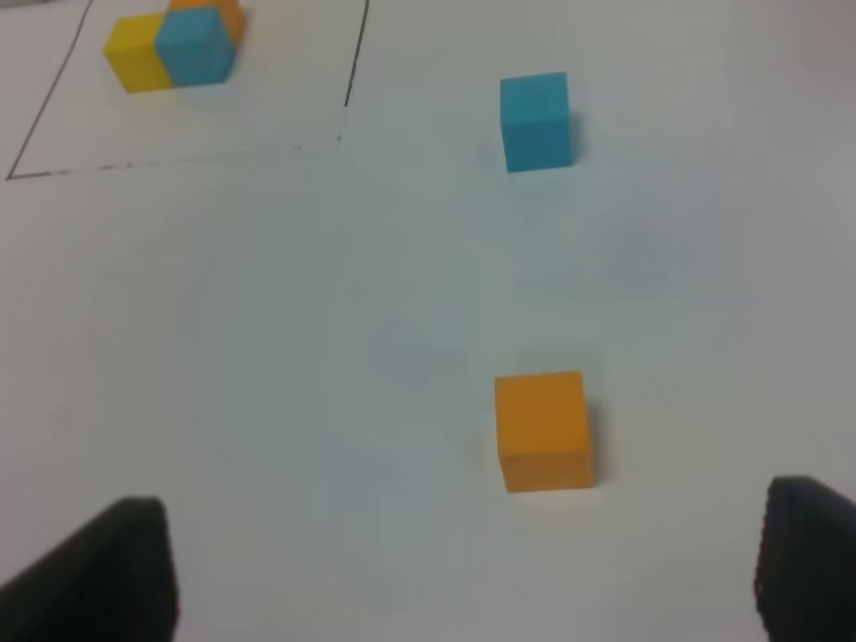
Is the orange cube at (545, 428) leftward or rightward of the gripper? right
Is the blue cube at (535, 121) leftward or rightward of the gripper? right
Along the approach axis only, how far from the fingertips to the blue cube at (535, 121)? roughly 37.9 cm
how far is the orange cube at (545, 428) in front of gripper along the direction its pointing roughly 21.1 cm
